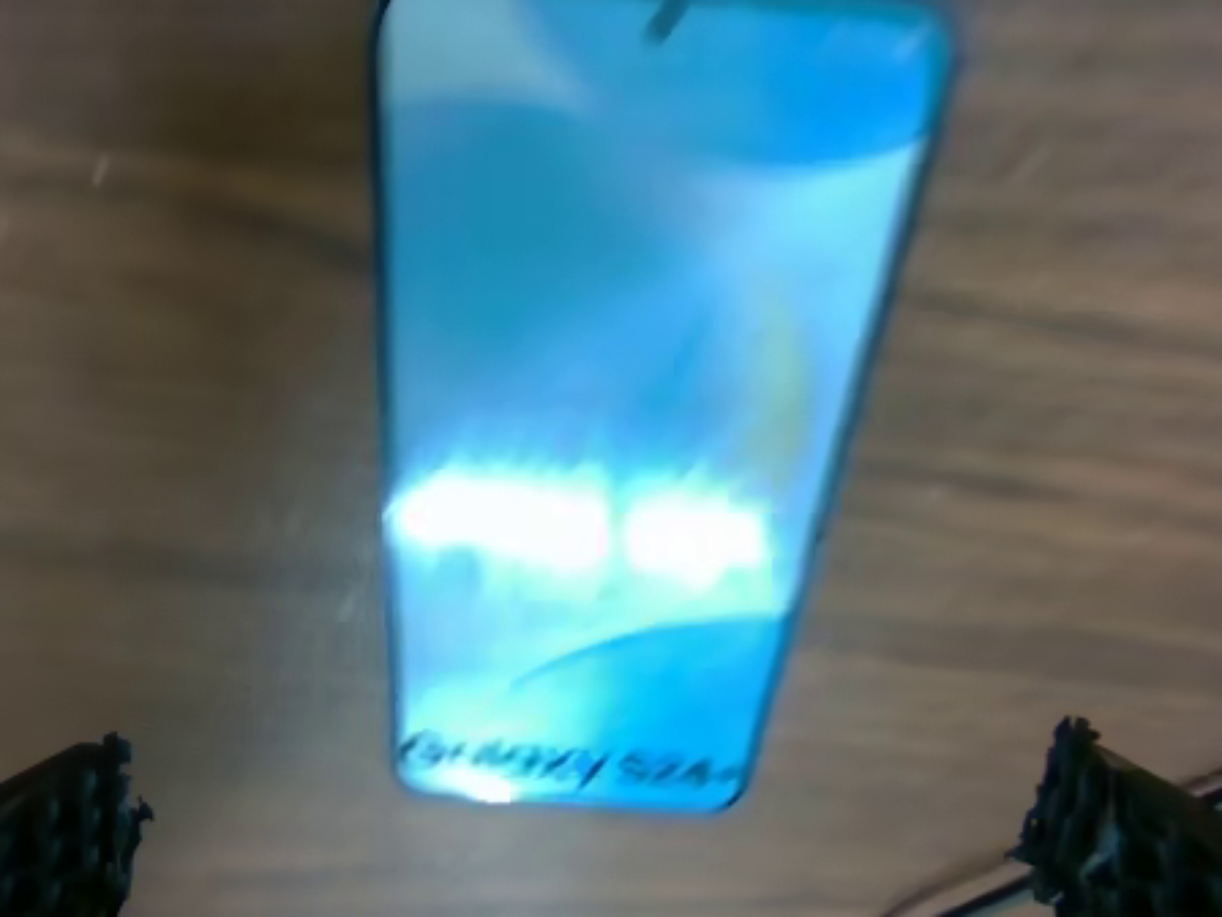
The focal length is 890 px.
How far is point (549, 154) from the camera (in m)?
0.120
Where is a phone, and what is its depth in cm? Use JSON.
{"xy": [653, 148], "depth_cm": 12.0}
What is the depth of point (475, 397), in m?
0.141
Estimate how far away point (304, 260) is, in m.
0.137
